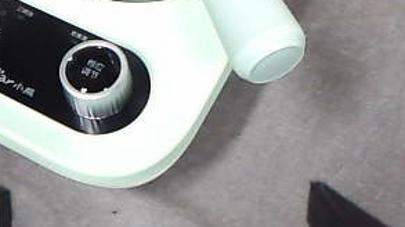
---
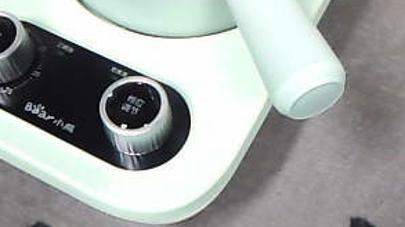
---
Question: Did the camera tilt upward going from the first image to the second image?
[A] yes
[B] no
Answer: A

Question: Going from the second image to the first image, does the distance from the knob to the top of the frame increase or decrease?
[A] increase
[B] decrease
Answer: B

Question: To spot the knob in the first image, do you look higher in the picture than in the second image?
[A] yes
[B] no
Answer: A

